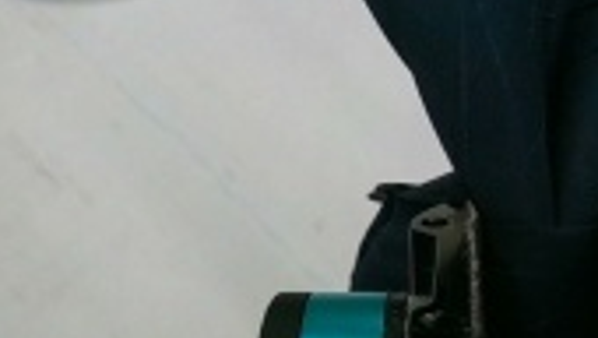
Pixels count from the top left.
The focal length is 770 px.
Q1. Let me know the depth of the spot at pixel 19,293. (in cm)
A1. 25.7 centimeters.

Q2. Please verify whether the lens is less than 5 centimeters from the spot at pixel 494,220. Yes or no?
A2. No.

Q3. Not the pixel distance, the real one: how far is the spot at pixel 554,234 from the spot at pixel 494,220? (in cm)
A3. 0.7 centimeters.

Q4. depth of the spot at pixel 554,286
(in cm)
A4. 8.1 centimeters.

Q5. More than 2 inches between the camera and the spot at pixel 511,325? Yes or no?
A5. Yes.

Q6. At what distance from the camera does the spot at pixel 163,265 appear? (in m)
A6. 0.250 meters.

